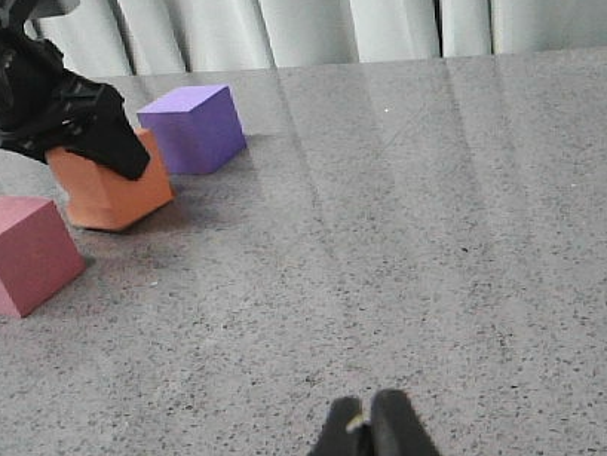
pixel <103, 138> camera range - 21 inches
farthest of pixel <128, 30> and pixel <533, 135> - pixel <128, 30>
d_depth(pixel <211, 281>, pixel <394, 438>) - 16 inches
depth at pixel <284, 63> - 35 inches
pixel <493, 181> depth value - 20 inches
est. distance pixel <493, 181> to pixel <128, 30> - 26 inches
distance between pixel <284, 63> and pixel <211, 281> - 18 inches
